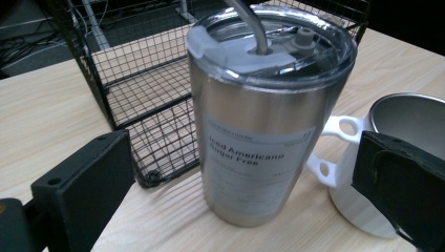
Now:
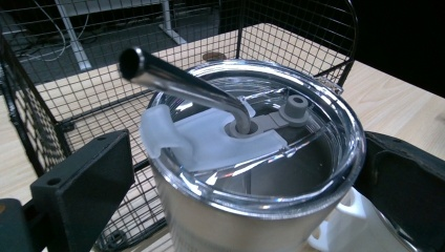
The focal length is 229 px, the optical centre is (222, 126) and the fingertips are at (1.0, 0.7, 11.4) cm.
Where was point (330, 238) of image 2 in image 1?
[337, 175]
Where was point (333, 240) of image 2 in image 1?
[339, 175]
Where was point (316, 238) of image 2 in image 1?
[325, 175]
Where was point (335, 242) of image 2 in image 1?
[341, 175]
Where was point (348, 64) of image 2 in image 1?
[363, 26]
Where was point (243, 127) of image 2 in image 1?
[261, 50]
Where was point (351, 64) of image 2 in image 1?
[365, 26]
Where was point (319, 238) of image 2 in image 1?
[328, 176]
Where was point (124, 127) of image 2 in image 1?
[153, 91]
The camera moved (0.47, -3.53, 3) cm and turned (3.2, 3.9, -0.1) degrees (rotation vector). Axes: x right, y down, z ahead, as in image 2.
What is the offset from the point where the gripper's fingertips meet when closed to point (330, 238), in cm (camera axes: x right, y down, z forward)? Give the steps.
Same point in image 1: (337, 175)
Lens distortion: small
Without the rotation = (337, 175) rotated by (-3.2, -3.9, 0.1) degrees = (319, 187)
Parallax in y = 187 - 238 = -51 px
Pixels from centre = 187 - 126 = 61 px
Depth = (focal length * move down - pixels from centre * move ahead) / parallax = (229 * (-3.53) - 61 * 3) / (-51) = (-808.37 - 183) / (-51) = -991.37 / (-51) = 19.4 cm
Right of the camera ~ 9.2 cm
Down from the camera ~ 9.7 cm
From the fingertips = (right, down, depth) - fingertips = (9.2, 9.7, 19.4) - (1.0, 0.7, 11.4) = (8.2, 9.0, 8.0) cm
Is that point where the fingertips would close? no
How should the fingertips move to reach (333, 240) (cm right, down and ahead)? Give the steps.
Same point in image 1: (339, 175)
Lens distortion: small
Without the rotation = (339, 175) rotated by (-3.2, -3.9, 0.1) degrees = (321, 187)
Parallax in y = 187 - 240 = -53 px
Pixels from centre = 187 - 126 = 61 px
Depth = (focal length * move down - pixels from centre * move ahead) / parallax = (229 * (-3.53) - 61 * 3) / (-53) = (-808.37 - 183) / (-53) = -991.37 / (-53) = 18.7 cm
Right of the camera ~ 9.1 cm
Down from the camera ~ 9.5 cm
From the fingertips = (right, down, depth) - fingertips = (9.1, 9.5, 18.7) - (1.0, 0.7, 11.4) = (8.1, 8.8, 7.3) cm
Is that point where the fingertips would close? no
